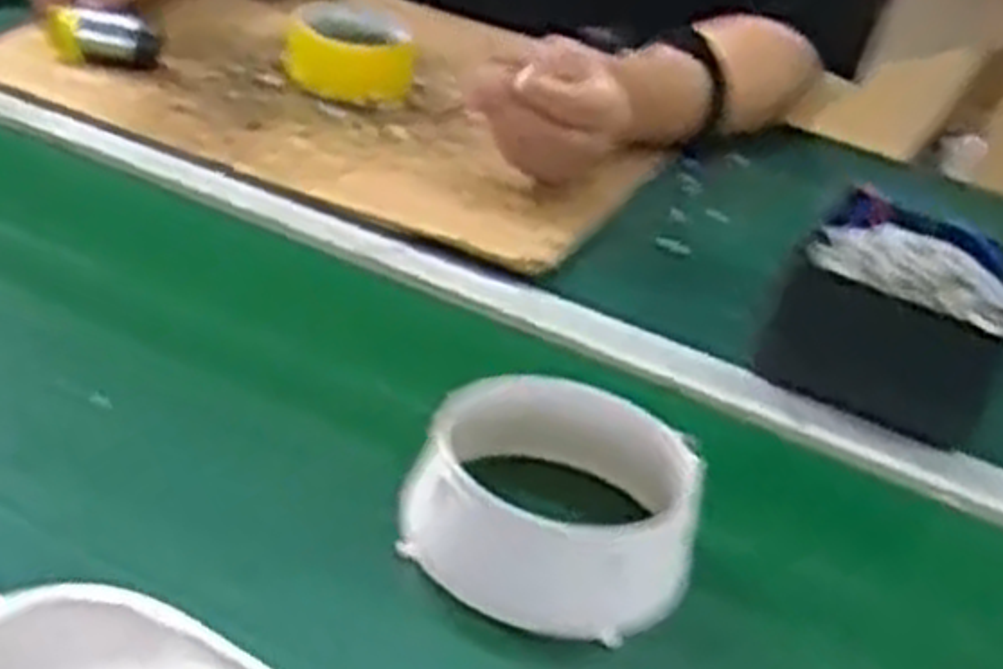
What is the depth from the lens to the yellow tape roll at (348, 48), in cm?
105.4
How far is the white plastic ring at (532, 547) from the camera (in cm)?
63.2
